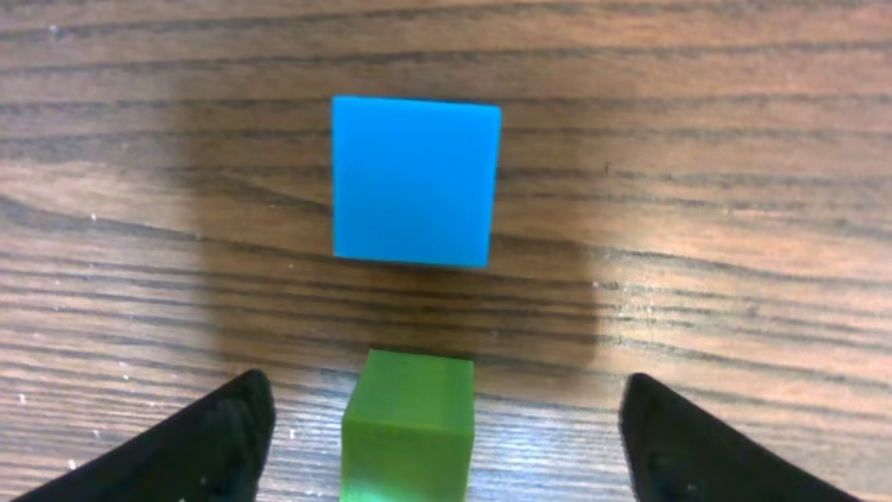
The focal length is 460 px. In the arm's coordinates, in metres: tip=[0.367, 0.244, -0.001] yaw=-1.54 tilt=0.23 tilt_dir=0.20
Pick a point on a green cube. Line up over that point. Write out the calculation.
Green cube: at (407, 431)
Spot straight below the gripper: (445, 395)
Offset right in the image: about -0.007 m
Offset up in the image: about -0.001 m
Image right, in the arm's axes = (cos(yaw), sin(yaw)) = (cos(-1.54), sin(-1.54)) = (0.031, -1.000)
Image up, in the arm's axes = (-sin(yaw), cos(yaw)) = (1.000, 0.031)
Move = offset right * image right + offset up * image up = -0.007 * (0.031, -1.000) + (-0.001) * (1.000, 0.031) = (-0.001, 0.007) m
Goal = tip + move = (0.367, 0.244) + (-0.001, 0.007) = (0.366, 0.251) m
Length of the move = sqrt((-0.001)^2 + 0.007^2) = 0.007 m
Already lined up (within 0.02 m)? 0.007 < 0.02, so yes
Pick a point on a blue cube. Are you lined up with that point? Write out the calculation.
Blue cube: at (416, 147)
Spot straight below the gripper: (445, 395)
Offset right in the image: about -0.005 m
Offset up in the image: about 0.053 m
Image right, in the arm's axes = (cos(yaw), sin(yaw)) = (cos(-1.54), sin(-1.54)) = (0.031, -1.000)
Image up, in the arm's axes = (-sin(yaw), cos(yaw)) = (1.000, 0.031)
Move = offset right * image right + offset up * image up = -0.005 * (0.031, -1.000) + 0.053 * (1.000, 0.031) = (0.053, 0.007) m
Goal = tip + move = (0.367, 0.244) + (0.053, 0.007) = (0.420, 0.251) m
Length of the move = sqrt(0.053^2 + 0.007^2) = 0.053 m
Lined up (within 0.02 m)? 0.053 >= 0.02, so no
